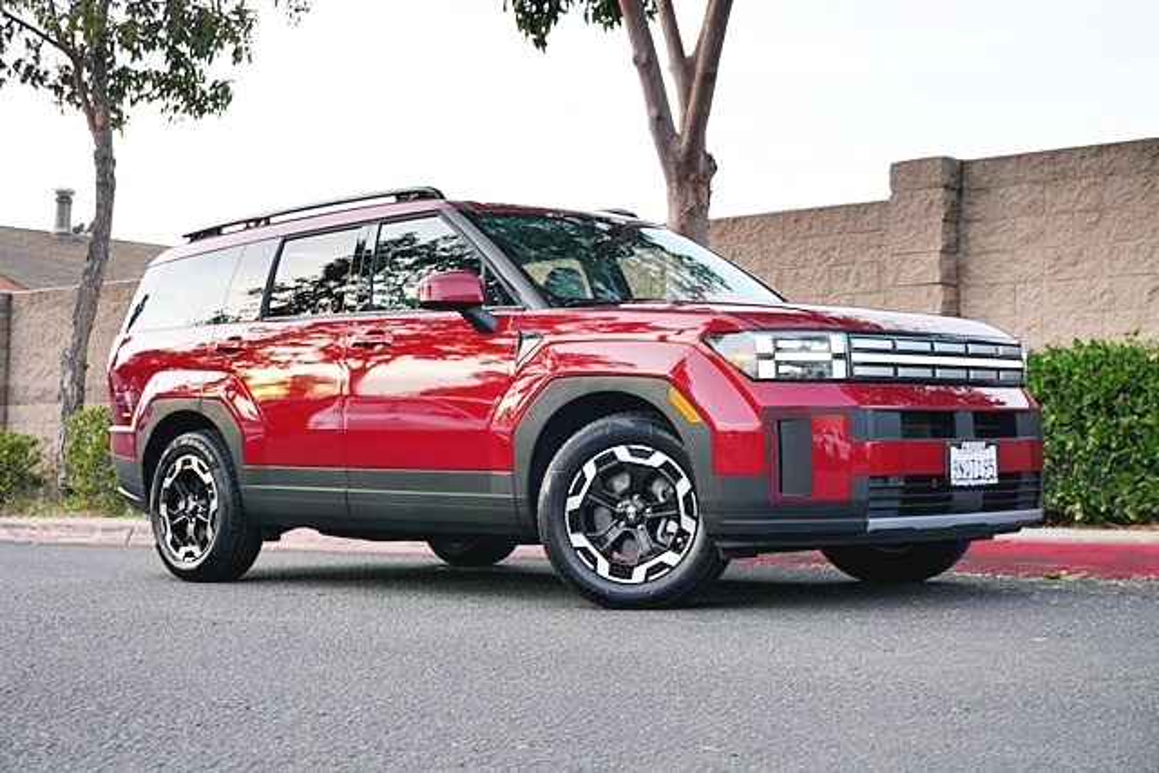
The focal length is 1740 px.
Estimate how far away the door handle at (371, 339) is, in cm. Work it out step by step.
Edge pixels: (350, 338), (392, 338)
Actual size ≈ 18.5 cm
Size in pixels = 392 - 350 = 42 px
Distance = focal length × actual size / size in pixels = 1740 × 18.5 / 42 = 766.4 cm
